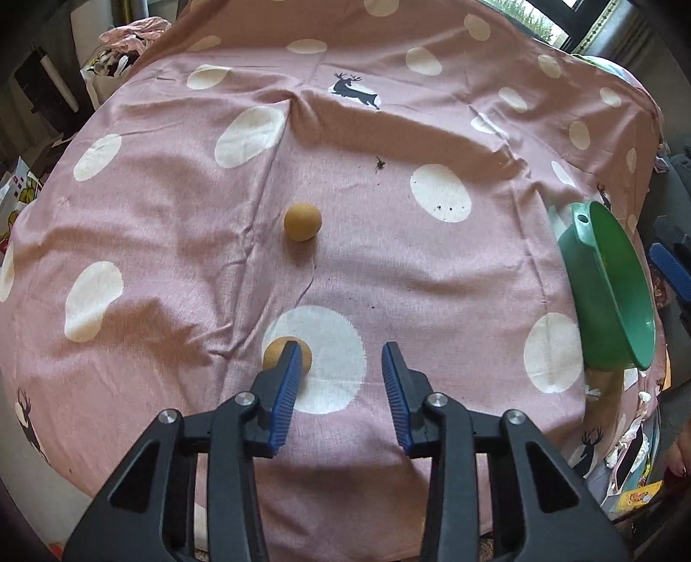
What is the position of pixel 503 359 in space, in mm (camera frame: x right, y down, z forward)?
(123, 61, 176)

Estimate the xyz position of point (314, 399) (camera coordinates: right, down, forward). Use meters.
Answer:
(-0.019, 0.068, 0.144)

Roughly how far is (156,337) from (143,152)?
0.620 feet

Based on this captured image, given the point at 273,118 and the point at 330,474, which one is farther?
the point at 273,118

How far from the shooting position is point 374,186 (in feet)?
0.714

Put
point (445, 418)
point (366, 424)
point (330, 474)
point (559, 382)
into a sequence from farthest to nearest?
1. point (559, 382)
2. point (366, 424)
3. point (330, 474)
4. point (445, 418)

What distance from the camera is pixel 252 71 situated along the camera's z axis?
0.762 feet

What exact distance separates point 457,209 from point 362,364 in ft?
0.549

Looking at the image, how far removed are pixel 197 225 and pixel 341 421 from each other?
0.515 ft

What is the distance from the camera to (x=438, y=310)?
0.184m

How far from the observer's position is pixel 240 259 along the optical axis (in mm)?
138

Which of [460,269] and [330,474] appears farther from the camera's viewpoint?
[460,269]

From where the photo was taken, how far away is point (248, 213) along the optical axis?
0.489 ft

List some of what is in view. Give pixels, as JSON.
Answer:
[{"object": "green bowl", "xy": [622, 277]}]

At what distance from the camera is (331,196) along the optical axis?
20.4 centimetres

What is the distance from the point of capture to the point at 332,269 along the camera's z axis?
0.181 m

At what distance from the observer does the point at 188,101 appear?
0.667 ft

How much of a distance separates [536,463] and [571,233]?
9.51 inches
